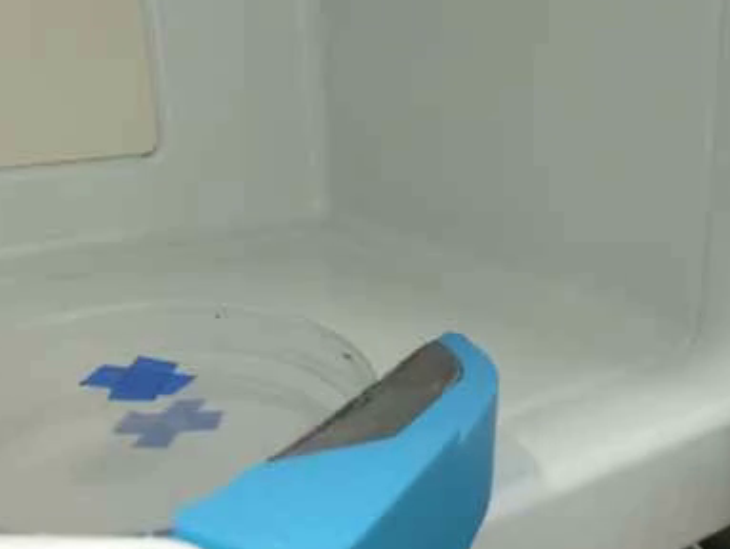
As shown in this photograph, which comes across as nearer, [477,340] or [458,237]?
[477,340]

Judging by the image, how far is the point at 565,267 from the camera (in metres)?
0.289

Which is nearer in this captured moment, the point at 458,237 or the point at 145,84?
the point at 458,237

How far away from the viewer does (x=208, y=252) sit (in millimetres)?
388

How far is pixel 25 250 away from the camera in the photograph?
377 mm

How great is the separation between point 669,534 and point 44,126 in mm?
298

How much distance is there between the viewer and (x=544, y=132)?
0.945 feet

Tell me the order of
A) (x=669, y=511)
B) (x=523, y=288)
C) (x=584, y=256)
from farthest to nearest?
1. (x=523, y=288)
2. (x=584, y=256)
3. (x=669, y=511)

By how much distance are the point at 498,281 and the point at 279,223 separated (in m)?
0.148

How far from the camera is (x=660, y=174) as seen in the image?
24.5 centimetres

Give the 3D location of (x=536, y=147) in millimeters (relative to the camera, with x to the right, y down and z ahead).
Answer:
(61, -45, 292)

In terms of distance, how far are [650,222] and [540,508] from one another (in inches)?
4.34

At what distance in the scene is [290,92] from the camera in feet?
1.352

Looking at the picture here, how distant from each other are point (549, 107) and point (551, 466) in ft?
0.466

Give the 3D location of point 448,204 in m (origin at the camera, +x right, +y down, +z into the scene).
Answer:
(0.035, -0.029, 0.346)

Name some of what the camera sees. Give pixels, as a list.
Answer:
- clear petri dish (61,435)

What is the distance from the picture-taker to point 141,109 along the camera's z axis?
1.266 feet

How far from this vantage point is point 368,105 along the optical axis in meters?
0.385
